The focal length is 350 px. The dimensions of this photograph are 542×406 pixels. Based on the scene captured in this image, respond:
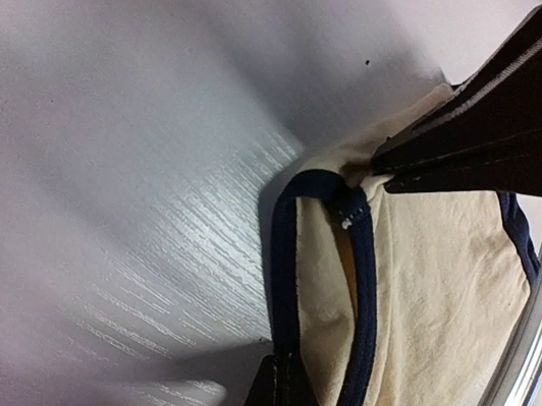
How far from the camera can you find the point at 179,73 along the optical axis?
0.081 metres

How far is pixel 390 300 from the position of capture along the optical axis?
114 mm

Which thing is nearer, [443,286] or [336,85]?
[336,85]

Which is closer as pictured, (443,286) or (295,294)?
(295,294)

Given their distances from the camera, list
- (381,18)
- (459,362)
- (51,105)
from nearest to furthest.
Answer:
(51,105), (381,18), (459,362)

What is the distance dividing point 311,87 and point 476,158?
53mm

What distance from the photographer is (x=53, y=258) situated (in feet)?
0.225

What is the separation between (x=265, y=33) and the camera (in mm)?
92

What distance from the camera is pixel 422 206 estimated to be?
0.121 meters

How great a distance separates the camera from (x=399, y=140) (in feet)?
0.292

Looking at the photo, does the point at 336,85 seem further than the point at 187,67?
Yes

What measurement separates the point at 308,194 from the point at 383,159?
0.024 metres

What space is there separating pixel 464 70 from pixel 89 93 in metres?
0.163

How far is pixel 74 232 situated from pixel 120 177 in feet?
0.055

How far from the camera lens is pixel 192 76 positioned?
83 millimetres

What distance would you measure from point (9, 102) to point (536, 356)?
35.4cm

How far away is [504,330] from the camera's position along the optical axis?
18.5 centimetres

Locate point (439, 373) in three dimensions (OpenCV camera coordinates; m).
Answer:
(0.081, 0.084, 0.142)

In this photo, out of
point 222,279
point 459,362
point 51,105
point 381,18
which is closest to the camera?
point 51,105

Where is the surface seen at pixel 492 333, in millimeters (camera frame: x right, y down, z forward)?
(135, 81, 172)

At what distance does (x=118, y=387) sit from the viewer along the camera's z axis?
7.6 cm

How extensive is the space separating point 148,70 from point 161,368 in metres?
0.076

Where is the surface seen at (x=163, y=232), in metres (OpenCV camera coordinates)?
(-0.026, 0.007, 0.082)
